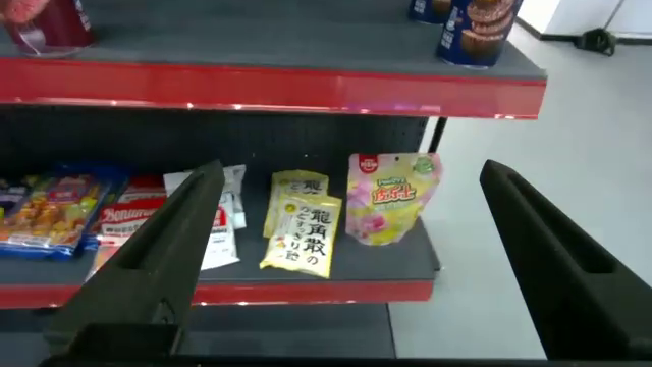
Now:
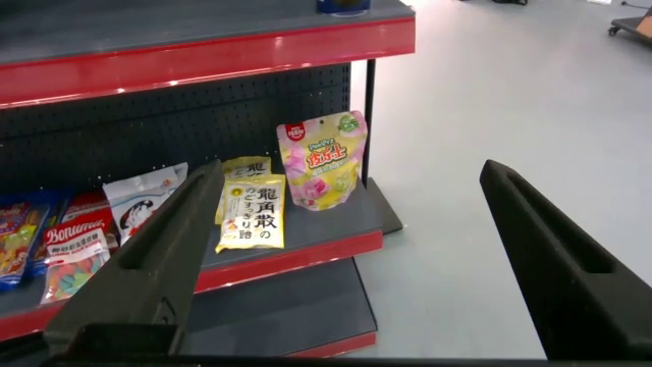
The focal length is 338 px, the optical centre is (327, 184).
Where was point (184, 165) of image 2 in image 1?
[243, 167]
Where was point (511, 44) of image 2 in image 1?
[591, 96]
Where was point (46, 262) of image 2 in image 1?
[98, 238]
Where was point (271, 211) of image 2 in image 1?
[322, 236]
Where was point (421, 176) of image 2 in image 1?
[468, 218]
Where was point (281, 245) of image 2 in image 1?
[326, 274]
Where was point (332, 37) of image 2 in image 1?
[451, 88]
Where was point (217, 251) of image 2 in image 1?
[261, 266]
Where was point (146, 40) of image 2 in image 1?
[257, 59]
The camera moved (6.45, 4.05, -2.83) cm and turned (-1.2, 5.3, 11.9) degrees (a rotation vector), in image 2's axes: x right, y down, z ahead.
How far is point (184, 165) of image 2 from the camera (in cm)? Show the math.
Same point in image 1: (243, 167)
Lens distortion: small
With the camera's turn undone = (243, 167) rotated by (1.2, -5.3, -11.9) degrees = (207, 181)
Parallax in x = 207 − 184 = 23 px
Pixels from centre = 207 − 327 = -120 px
Depth = (focal length × move right − pixels from centre × move ahead) / parallax = (338 × 6.45 − (-120) × (-2.83)) / 23 = (2180.1 − 339.6) / 23 = 1840.5 / 23 = 80.0 cm
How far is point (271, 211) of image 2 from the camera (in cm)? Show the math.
Same point in image 1: (322, 236)
Lens distortion: small
With the camera's turn undone = (322, 236) rotated by (1.2, -5.3, -11.9) degrees = (301, 232)
Parallax in x = 301 − 271 = 30 px
Pixels from centre = 301 − 327 = -26 px
Depth = (focal length × move right − pixels from centre × move ahead) / parallax = (338 × 6.45 − (-26) × (-2.83)) / 30 = (2180.1 − 73.58) / 30 = 2106.52 / 30 = 70.2 cm
